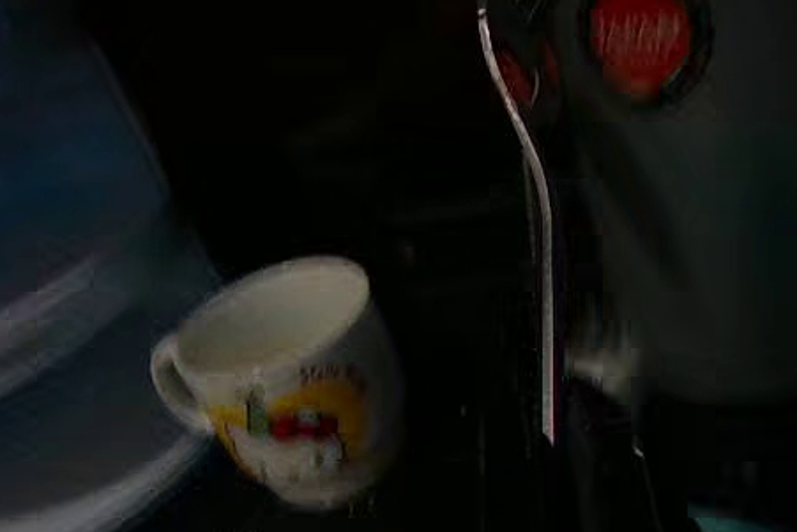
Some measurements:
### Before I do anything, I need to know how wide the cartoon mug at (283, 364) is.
around 8.2 centimeters

